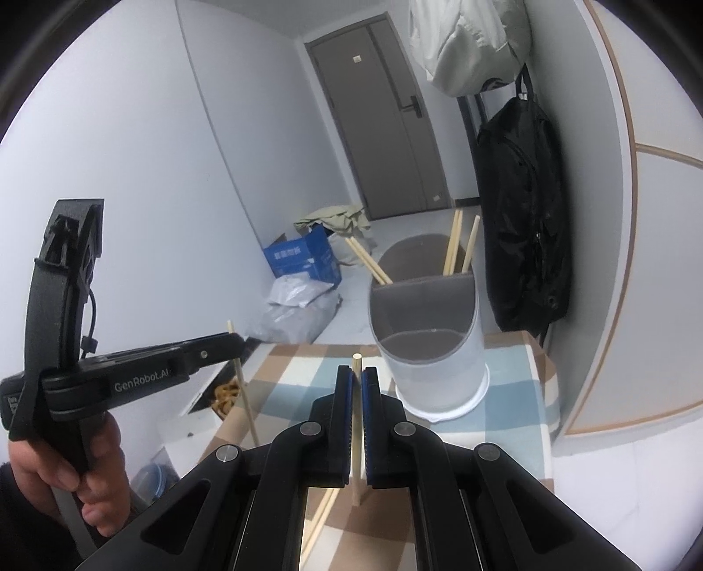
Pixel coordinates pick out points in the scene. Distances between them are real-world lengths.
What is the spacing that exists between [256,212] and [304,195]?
0.53 meters

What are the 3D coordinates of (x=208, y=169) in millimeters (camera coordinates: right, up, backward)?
(-725, 650, -1058)

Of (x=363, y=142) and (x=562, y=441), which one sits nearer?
(x=562, y=441)

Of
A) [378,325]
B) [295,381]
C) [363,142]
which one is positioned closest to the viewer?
[378,325]

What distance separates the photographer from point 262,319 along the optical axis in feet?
4.16

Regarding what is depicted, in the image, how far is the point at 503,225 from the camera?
1.276 ft

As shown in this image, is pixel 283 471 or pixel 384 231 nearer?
pixel 283 471

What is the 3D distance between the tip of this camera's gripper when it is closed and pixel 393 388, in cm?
22.7

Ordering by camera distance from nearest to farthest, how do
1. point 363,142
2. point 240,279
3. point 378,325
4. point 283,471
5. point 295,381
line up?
point 283,471
point 378,325
point 295,381
point 240,279
point 363,142

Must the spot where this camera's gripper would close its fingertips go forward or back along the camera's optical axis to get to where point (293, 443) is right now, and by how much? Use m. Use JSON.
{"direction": "back", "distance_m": 0.061}

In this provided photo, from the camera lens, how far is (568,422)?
1.237ft

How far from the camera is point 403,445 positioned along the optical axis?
7.0 cm

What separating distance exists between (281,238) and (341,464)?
1.62m

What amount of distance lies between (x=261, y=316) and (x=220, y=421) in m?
0.60

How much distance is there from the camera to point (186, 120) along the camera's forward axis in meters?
0.89

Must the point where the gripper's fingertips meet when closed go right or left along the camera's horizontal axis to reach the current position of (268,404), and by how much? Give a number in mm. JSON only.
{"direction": "left", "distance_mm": 136}

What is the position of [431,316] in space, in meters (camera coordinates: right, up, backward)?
(0.075, -0.013, -0.267)

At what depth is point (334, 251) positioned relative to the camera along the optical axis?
1.65 meters

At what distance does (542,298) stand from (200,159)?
1422 millimetres

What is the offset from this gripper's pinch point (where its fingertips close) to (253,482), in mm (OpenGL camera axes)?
(-30, -13, 71)

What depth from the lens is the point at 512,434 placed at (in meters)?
0.22

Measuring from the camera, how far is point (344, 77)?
1.81 metres

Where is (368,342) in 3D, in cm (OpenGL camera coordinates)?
(4.5, -15.9, -108.9)

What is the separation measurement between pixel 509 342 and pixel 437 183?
2.23m

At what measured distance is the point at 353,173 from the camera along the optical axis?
2.35 meters

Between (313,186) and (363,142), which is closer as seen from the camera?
(313,186)

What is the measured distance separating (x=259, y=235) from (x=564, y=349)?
4.758 ft
